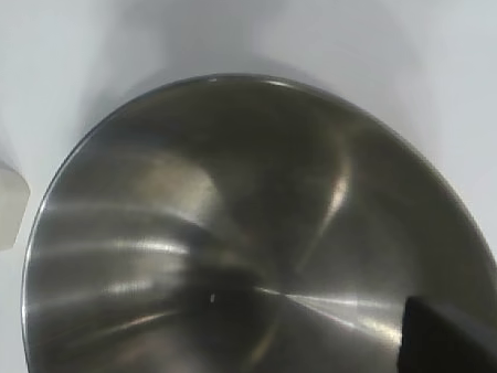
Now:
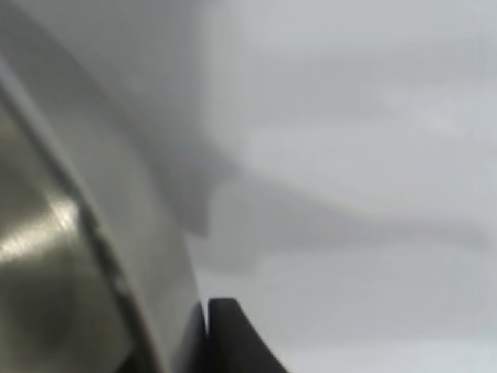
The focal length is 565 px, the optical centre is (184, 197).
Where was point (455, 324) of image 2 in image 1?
out of view
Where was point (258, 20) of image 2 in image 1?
[472, 194]
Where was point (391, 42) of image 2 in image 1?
out of view
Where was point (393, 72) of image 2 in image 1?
out of view
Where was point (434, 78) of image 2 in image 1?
out of view
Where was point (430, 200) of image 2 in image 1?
out of view
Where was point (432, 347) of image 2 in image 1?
out of view
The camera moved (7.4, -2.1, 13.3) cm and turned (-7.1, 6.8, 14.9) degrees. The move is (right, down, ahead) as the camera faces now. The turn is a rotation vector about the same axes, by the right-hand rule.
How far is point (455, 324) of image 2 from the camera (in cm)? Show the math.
Same point in image 1: out of view, so can't triangulate
Estimated depth ≈ 13.8 cm
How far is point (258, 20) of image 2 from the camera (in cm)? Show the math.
Same point in image 1: (472, 194)
Lens distortion: small
With the camera's turn undone = (472, 194) rotated by (7.1, -6.8, -14.9) degrees = (378, 63)
Disparity in x = 378 - 258 = 120 px
Pixels from centre = 378 - 184 = 194 px
Depth = (focal length * move right - pixels from centre * move ahead) / disparity = (565 * 7.4 - 194 * 13.3) / 120 = (4181 - 2580.2) / 120 = 1600.8 / 120 = 13.3 cm
